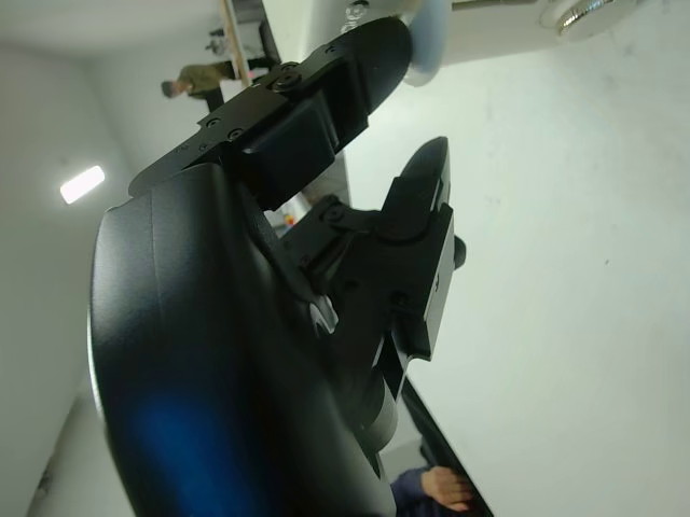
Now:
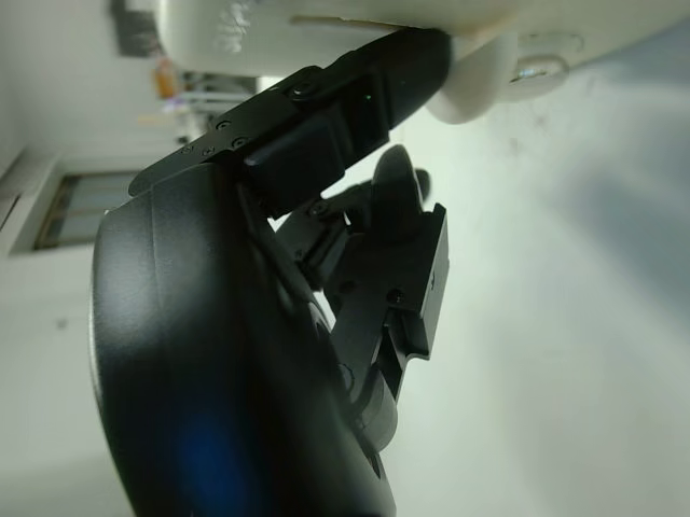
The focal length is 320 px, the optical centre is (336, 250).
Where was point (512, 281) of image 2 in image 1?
[685, 164]
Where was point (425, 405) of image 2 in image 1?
[596, 343]
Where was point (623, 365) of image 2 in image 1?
out of view
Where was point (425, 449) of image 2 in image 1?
[601, 395]
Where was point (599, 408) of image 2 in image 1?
out of view
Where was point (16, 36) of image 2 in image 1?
[181, 110]
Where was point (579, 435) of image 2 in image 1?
out of view
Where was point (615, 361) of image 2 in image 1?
out of view
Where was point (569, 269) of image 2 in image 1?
out of view
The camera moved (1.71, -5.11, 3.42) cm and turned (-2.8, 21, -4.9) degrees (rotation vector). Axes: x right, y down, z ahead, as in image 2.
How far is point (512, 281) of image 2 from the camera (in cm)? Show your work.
Match in image 1: (685, 164)
Lens distortion: too large to triangulate
Depth ≈ 15.4 cm
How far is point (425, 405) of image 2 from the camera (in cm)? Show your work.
Match in image 1: (596, 343)
Lens distortion: small
With the camera's turn undone = (596, 343) rotated by (2.8, -21, 4.9) degrees = (433, 324)
Shift in y = 324 - 405 = -81 px
Pixels from centre = 324 - 250 = 74 px
Depth = (focal length × move down - pixels from centre × move ahead) / shift = (320 × (-5.11) - 74 × 3.42) / (-81) = (-1635.2 - 253.08) / (-81) = -1888.28 / (-81) = 23.3 cm
